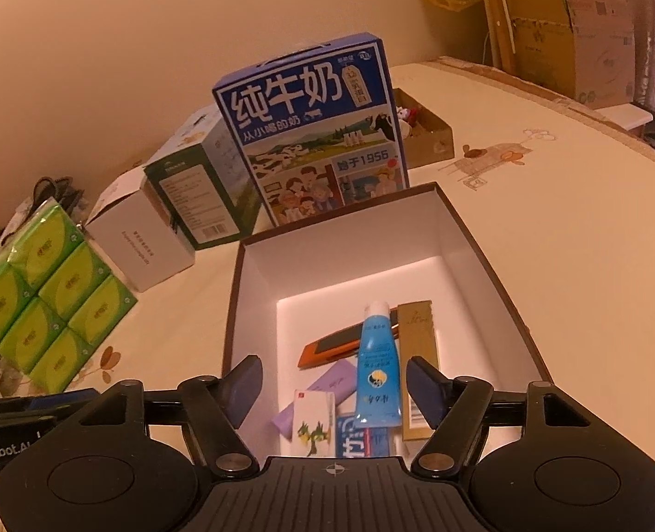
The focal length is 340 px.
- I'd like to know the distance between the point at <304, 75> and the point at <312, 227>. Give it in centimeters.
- 20cm
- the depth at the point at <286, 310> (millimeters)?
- 469mm
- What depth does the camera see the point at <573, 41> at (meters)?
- 0.61m
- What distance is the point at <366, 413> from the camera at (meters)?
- 0.30m
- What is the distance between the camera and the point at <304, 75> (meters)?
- 0.39m
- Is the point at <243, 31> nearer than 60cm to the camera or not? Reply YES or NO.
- NO
